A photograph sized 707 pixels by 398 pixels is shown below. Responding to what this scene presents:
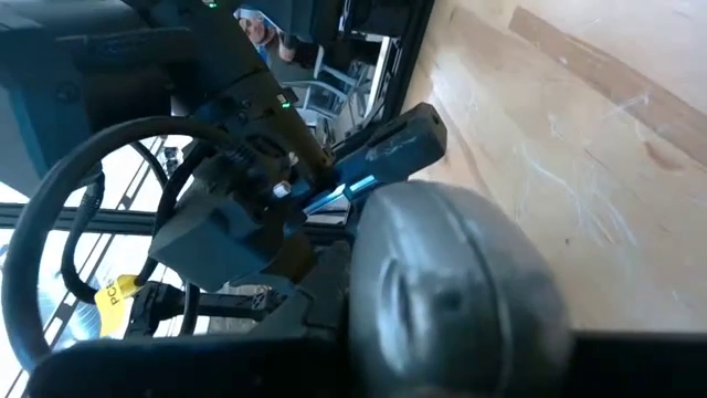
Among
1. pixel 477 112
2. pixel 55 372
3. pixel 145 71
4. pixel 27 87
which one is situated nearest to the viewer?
pixel 55 372

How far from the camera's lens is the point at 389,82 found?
454mm

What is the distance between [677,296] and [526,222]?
0.297ft

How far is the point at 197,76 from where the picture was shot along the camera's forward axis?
0.562 feet

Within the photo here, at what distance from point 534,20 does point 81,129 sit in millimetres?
249

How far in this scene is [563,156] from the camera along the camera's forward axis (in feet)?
0.63

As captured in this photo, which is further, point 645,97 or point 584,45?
point 584,45

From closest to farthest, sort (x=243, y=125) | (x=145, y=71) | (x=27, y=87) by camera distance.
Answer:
(x=27, y=87) < (x=145, y=71) < (x=243, y=125)

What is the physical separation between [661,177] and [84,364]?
0.18m

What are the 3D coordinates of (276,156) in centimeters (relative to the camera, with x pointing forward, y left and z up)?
(14.9, 3.1, 1.7)

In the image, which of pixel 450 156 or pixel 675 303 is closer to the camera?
pixel 675 303

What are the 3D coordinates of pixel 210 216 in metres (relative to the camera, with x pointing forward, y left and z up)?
(0.139, 0.055, -0.007)

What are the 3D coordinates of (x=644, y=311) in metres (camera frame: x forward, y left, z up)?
(0.143, -0.119, -0.046)

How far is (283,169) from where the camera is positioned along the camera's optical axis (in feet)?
0.48

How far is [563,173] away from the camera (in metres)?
0.19

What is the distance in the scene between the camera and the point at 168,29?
147 millimetres

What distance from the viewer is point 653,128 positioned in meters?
0.14

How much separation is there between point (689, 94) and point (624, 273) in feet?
0.24

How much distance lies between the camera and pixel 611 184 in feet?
0.53

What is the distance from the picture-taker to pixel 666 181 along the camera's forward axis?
13.8 centimetres

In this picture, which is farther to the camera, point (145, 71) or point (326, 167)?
point (326, 167)

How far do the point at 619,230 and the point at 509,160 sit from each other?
92 millimetres

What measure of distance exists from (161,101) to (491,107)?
0.722 ft
